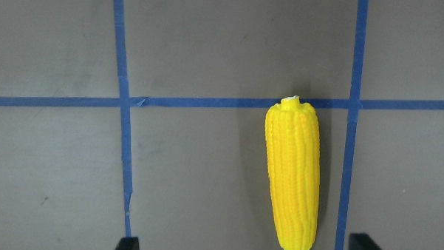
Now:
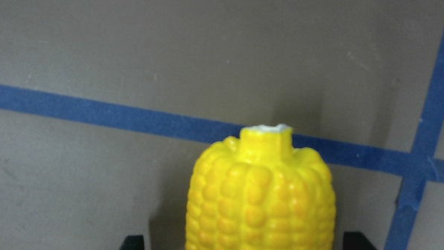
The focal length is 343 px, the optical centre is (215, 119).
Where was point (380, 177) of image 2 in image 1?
[338, 111]
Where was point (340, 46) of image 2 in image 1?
[314, 61]
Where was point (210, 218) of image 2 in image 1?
[275, 130]
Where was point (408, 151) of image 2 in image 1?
[348, 98]
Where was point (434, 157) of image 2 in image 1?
[359, 99]
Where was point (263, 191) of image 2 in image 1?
[291, 118]
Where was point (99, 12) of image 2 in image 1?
[219, 63]
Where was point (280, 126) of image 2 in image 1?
[294, 96]
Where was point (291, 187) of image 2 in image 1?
[300, 115]
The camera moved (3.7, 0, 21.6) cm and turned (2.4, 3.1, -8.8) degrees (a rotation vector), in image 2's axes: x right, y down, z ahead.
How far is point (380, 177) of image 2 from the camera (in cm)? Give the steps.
Same point in image 1: (338, 111)
Lens distortion: small
Without the rotation = (338, 111) rotated by (-2.4, -3.1, 8.8) degrees = (316, 143)
Parallax in x = 316 - 380 = -64 px
Pixels from centre = 316 - 215 = 101 px
Depth = (focal length * move right - pixels from centre * move ahead) / parallax = (343 * 3.7 - 101 * 21.6) / (-64) = (1269.1 - 2181.6) / (-64) = -912.5 / (-64) = 14.3 cm
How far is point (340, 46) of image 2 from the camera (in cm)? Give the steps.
Same point in image 1: (314, 61)
Lens distortion: small
Without the rotation = (314, 61) rotated by (-2.4, -3.1, 8.8) degrees = (300, 90)
Parallax in y = 90 - 46 = 44 px
Pixels from centre = 90 - 119 = -29 px
Depth = (focal length * move down - pixels from centre * move ahead) / parallax = (343 * 0 - (-29) * 21.6) / 44 = (0 - (-626.4)) / 44 = 626.4 / 44 = 14.2 cm
